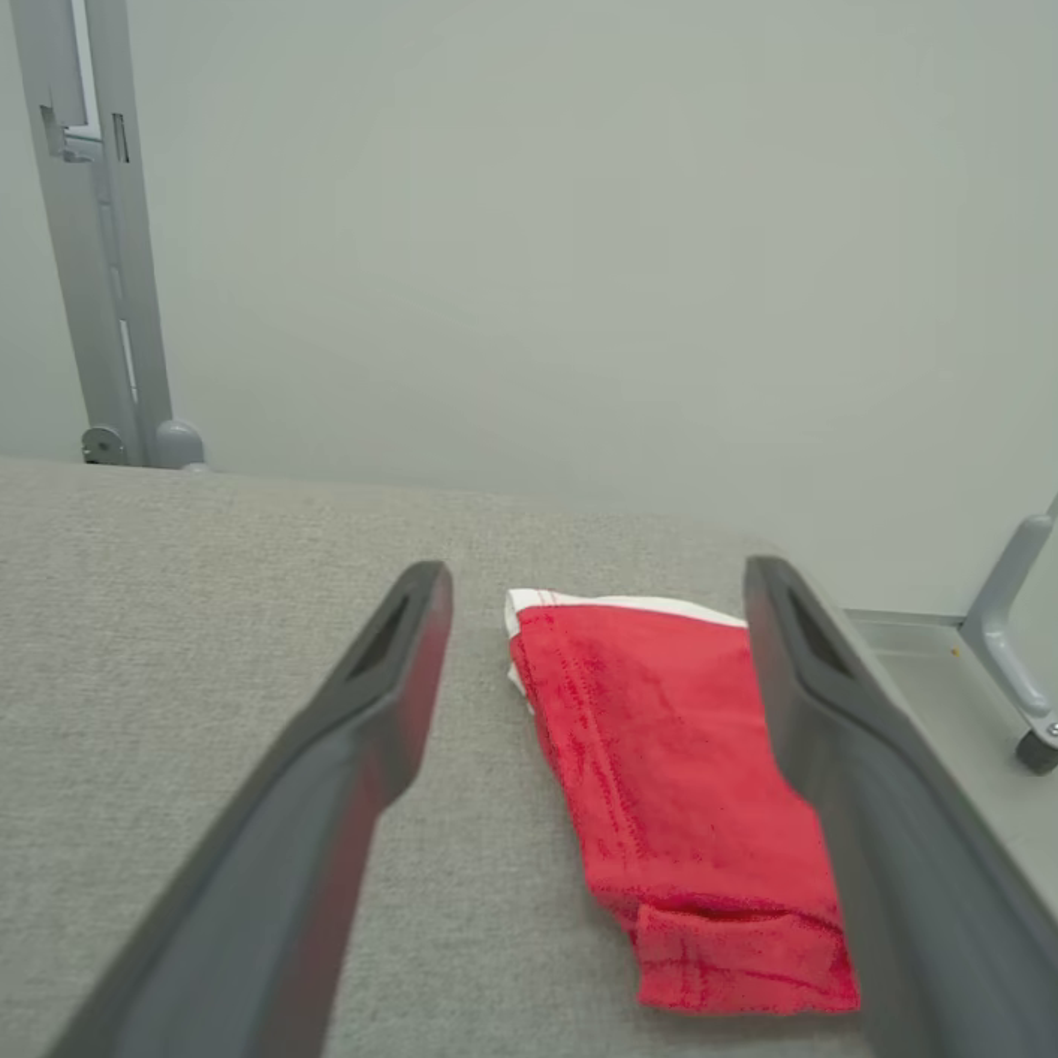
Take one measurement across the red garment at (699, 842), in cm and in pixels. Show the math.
True size ≈ 15.0 cm
Edge pixels: (616, 600), (757, 1011)
Size in pixels = √((757 − 616)² + (1011 − 600)²) = 435 px
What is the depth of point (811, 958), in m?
0.196
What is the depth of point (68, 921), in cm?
19.4
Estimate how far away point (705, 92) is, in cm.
55.2
